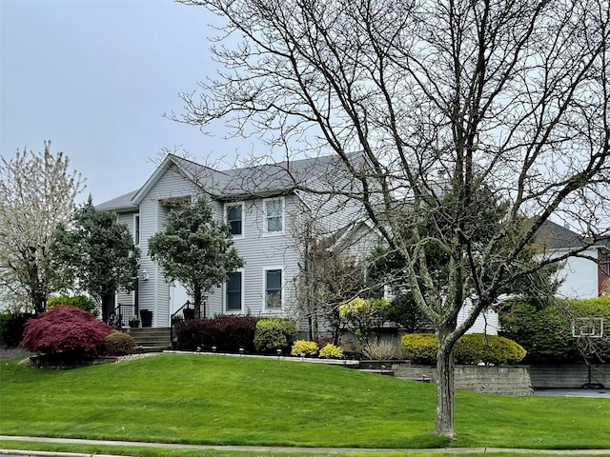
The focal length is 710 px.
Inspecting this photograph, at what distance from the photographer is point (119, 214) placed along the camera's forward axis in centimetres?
3441

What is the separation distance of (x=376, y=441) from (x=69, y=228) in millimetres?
22568

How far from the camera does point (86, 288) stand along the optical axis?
29.3 metres

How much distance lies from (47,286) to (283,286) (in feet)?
34.0

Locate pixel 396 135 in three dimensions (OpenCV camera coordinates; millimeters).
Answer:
(1574, -1591, 12125)

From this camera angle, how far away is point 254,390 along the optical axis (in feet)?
61.0

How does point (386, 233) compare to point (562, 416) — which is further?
point (562, 416)

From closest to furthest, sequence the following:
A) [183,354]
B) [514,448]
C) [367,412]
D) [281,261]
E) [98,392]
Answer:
1. [514,448]
2. [367,412]
3. [98,392]
4. [183,354]
5. [281,261]

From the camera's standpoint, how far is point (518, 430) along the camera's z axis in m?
14.6

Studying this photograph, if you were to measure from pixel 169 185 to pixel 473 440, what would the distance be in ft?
70.5

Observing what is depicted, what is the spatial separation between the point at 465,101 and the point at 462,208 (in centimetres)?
185

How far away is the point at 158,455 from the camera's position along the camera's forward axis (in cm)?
1227

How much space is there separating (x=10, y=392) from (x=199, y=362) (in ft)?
19.3

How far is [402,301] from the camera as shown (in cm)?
2427

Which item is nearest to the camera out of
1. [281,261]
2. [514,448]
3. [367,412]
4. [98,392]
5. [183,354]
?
[514,448]

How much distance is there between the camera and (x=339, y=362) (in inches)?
903

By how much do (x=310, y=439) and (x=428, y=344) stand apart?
9413 millimetres

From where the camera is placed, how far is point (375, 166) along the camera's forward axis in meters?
12.9

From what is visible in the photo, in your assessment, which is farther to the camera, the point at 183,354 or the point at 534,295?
the point at 183,354

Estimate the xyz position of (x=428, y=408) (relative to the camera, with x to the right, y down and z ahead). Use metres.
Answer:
(2.98, 4.35, 17.08)

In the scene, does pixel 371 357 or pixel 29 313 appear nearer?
pixel 371 357

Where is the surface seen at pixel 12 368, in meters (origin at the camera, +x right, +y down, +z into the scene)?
(-10.51, 5.06, 25.48)

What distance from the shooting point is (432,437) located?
12.7m
